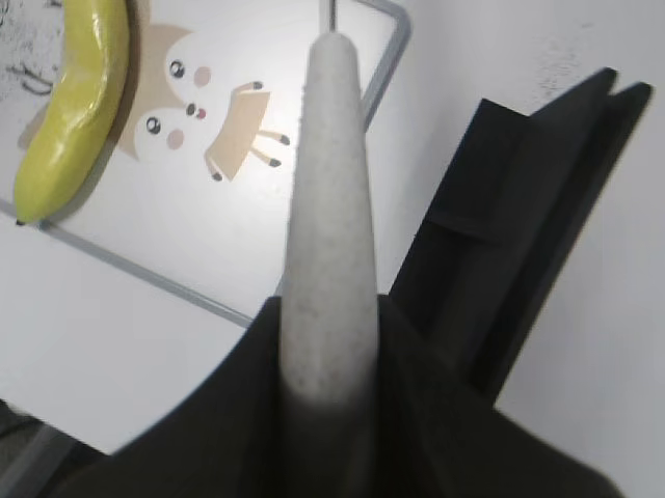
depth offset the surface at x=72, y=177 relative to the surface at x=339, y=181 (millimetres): 220
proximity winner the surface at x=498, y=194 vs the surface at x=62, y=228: surface at x=498, y=194
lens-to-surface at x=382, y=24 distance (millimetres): 315
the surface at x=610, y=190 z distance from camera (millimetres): 311
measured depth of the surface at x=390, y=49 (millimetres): 316
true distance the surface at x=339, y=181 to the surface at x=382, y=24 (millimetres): 243
